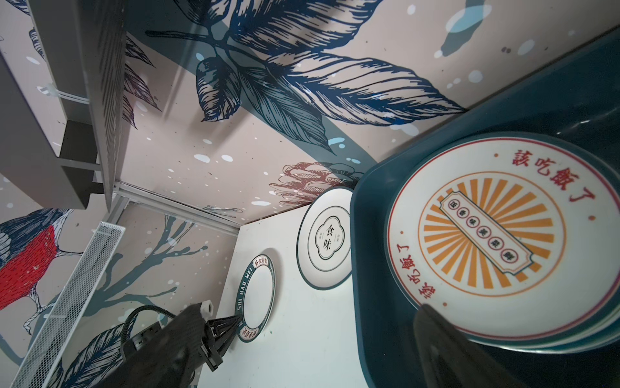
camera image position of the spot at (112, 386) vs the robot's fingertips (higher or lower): lower
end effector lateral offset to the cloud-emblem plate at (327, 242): right 39 mm
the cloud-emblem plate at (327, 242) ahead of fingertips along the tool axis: 268 mm
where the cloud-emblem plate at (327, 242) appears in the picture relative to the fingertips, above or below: above
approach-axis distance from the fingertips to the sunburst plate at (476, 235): 102 mm
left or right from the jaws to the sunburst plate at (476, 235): right
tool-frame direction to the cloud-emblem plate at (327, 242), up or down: down
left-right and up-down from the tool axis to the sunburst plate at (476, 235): right 161 mm; down 40 mm
